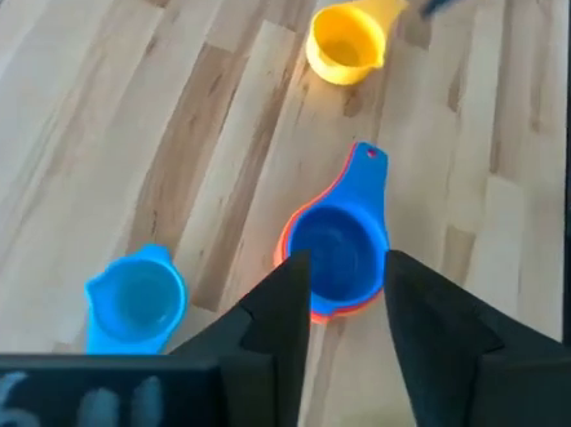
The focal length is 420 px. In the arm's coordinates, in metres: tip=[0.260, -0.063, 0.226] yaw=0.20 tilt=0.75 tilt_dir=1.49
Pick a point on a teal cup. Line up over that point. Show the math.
Teal cup: pixel (137, 299)
Where the gripper would land: (251, 327)
Error right in the image ≈ -0.085 m
Error up in the image ≈ 0.017 m
Image right, in the arm's axes = (cos(yaw), sin(yaw)) = (cos(0.20), sin(0.20)) = (0.980, 0.199)
Image up, in the arm's axes = (-sin(yaw), cos(yaw)) = (-0.199, 0.980)
Move = error right × image right + error up × image up = -0.085 × (0.980, 0.199) + 0.017 × (-0.199, 0.980) = (-0.087, 0.000) m
New position = tip + move = (0.260, -0.063) + (-0.087, 0.000) = (0.173, -0.063) m
Distance to move = √((-0.087)² + 0.000²) = 0.087 m
Lined up to begin with (within 0.02 m)? 0.087 ≥ 0.02, so no
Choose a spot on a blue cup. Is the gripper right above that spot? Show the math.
Blue cup: pixel (337, 247)
Where the gripper would land: (251, 327)
Error right in the image ≈ 0.059 m
Error up in the image ≈ 0.058 m
Image right, in the arm's axes = (cos(yaw), sin(yaw)) = (cos(0.20), sin(0.20)) = (0.980, 0.199)
Image up, in the arm's axes = (-sin(yaw), cos(yaw)) = (-0.199, 0.980)
Move = error right × image right + error up × image up = 0.059 × (0.980, 0.199) + 0.058 × (-0.199, 0.980) = (0.046, 0.069) m
New position = tip + move = (0.260, -0.063) + (0.046, 0.069) = (0.306, 0.006) m
Distance to move = √(0.046² + 0.069²) = 0.083 m
Lined up (within 0.02 m)? 0.083 ≥ 0.02, so no
